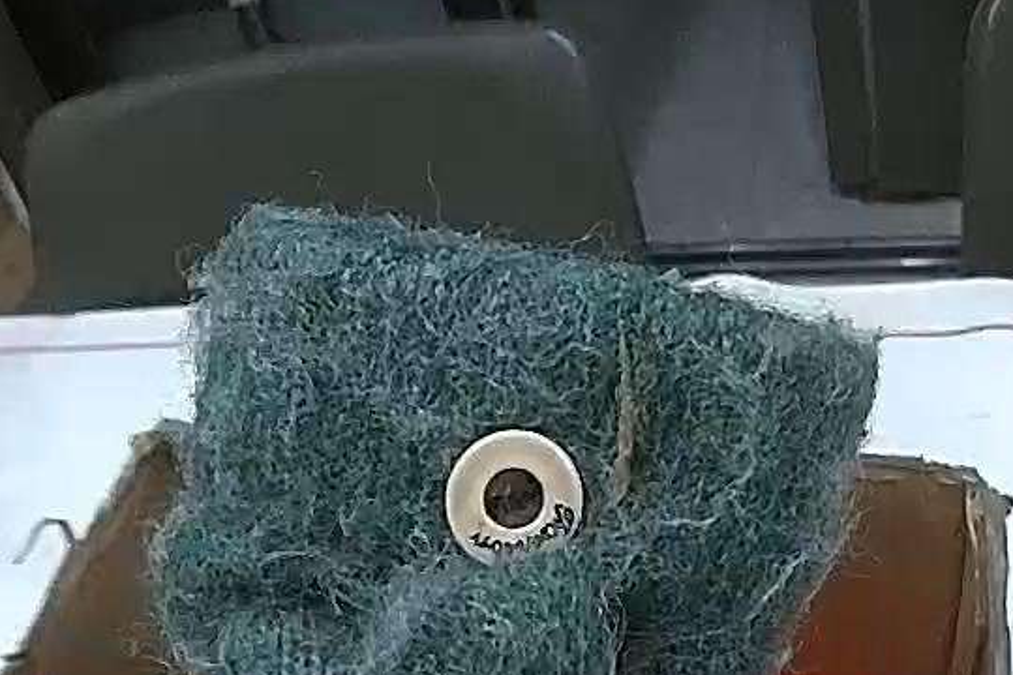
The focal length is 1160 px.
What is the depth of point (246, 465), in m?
0.103
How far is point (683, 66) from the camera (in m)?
2.215
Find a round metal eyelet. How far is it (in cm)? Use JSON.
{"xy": [513, 495], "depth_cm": 9.2}
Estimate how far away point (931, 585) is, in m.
0.276
